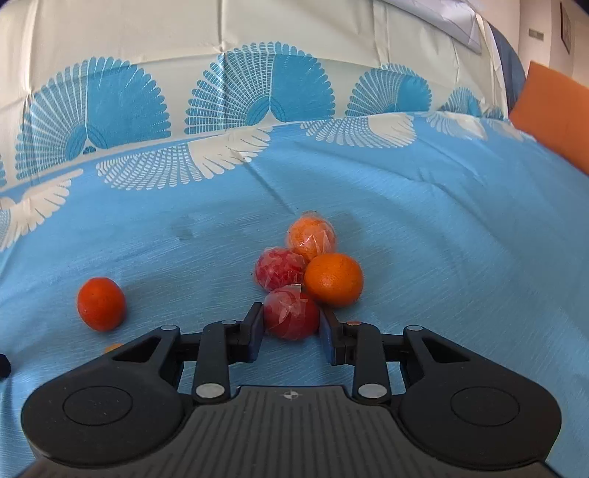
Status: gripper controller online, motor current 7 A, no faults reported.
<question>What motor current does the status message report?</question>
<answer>7 A</answer>
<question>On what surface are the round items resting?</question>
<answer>A blue cloth with white patterns</answer>
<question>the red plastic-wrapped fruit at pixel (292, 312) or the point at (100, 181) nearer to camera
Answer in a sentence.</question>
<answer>The red plastic-wrapped fruit at pixel (292, 312) is in front.</answer>
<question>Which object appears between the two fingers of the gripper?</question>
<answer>A round red object in clear plastic wrap appears between the gripper's fingers.</answer>
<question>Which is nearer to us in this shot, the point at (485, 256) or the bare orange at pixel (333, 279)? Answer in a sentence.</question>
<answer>The bare orange at pixel (333, 279) is the nearer one.</answer>
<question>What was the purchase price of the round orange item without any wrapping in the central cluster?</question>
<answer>The photo does not show its price, so this cannot be determined.</answer>
